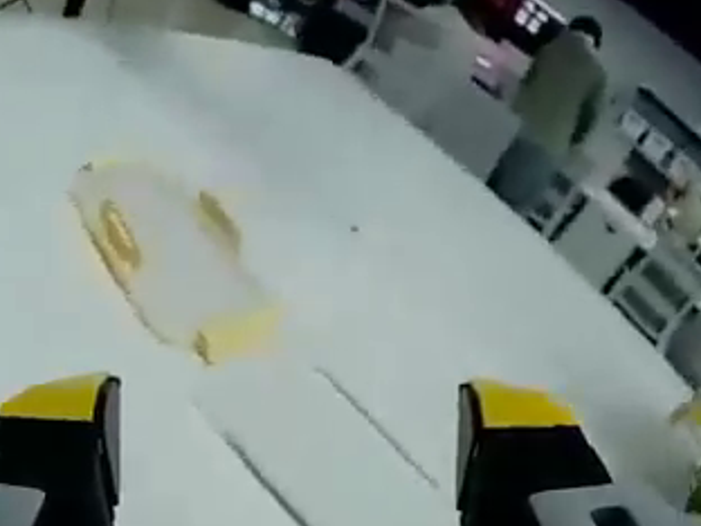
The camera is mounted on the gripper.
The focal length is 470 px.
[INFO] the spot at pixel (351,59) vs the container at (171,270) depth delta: 2138 mm
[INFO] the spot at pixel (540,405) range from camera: 97 mm
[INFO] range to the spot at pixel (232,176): 486 mm
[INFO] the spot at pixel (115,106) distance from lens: 453 mm
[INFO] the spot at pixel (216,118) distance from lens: 567 mm
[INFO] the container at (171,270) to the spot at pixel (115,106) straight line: 241 mm
